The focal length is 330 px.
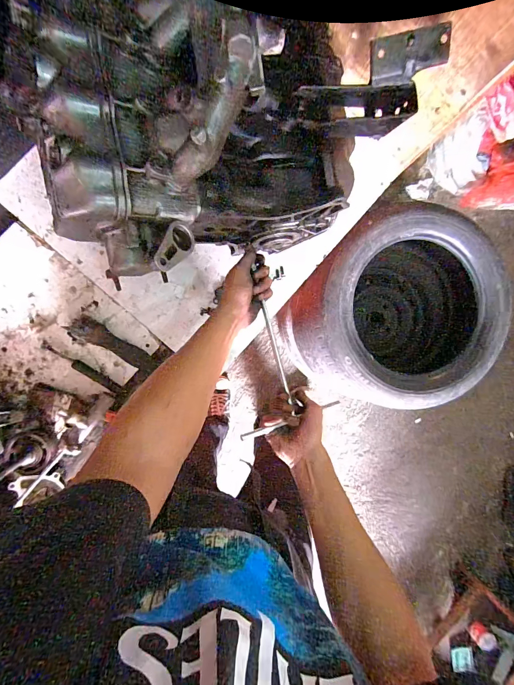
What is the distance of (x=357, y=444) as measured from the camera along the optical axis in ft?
4.714

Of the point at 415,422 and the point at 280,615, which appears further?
the point at 415,422

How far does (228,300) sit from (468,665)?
1650 millimetres

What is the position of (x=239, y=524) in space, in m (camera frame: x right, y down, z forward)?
(-0.025, 0.260, 0.471)

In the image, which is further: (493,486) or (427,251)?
(493,486)

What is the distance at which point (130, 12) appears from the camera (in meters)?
0.361

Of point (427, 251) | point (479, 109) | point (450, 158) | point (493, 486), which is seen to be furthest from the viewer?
point (493, 486)

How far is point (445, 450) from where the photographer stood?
148.9 cm

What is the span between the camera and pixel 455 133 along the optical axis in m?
1.234

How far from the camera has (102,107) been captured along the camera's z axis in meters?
0.350

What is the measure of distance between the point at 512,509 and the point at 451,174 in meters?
1.433

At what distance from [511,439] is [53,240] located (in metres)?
1.840

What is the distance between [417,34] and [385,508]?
154.7 cm

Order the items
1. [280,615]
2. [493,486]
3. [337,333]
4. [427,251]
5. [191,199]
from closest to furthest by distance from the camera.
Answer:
1. [280,615]
2. [191,199]
3. [337,333]
4. [427,251]
5. [493,486]

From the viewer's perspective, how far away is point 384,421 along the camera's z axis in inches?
56.65

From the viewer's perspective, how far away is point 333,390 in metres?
1.379

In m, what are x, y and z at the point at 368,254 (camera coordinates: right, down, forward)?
(0.296, -0.234, 0.868)

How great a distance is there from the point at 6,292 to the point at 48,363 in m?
0.156

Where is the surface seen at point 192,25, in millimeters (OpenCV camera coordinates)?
(-71, -349, 361)

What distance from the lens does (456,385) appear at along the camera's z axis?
882mm

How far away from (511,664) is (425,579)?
34.5cm

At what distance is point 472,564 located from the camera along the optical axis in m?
1.397

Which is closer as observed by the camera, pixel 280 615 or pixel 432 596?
pixel 280 615
